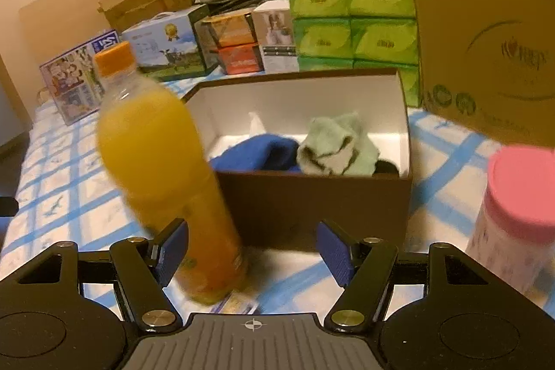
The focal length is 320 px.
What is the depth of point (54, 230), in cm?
49.0
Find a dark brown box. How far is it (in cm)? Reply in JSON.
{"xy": [276, 210], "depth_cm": 32.0}
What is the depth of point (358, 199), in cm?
27.4
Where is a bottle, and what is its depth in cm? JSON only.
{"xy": [149, 144], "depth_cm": 22.8}
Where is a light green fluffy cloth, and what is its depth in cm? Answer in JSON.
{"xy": [336, 146], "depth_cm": 42.4}
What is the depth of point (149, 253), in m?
0.097
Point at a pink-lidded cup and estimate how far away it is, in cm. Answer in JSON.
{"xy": [520, 247], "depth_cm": 16.9}
